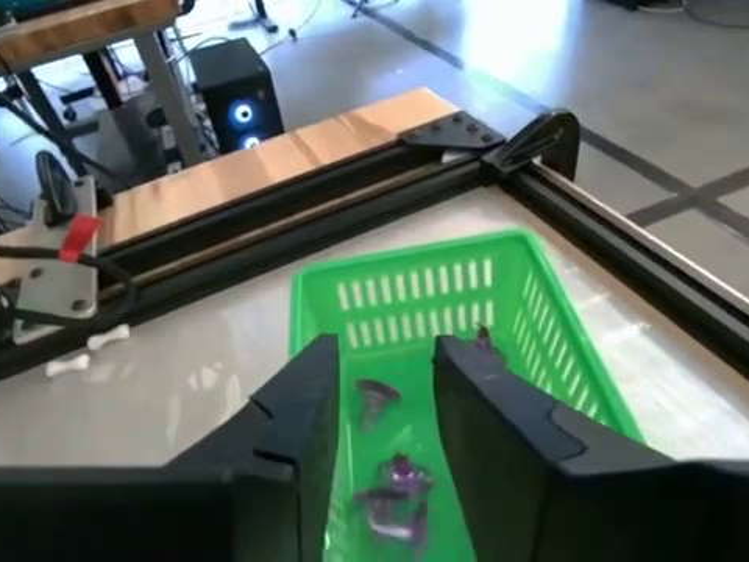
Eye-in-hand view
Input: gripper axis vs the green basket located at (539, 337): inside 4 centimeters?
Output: nope
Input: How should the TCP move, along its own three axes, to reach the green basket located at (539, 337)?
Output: right: 7.1 centimeters, down: 4.7 centimeters, forward: 10.1 centimeters
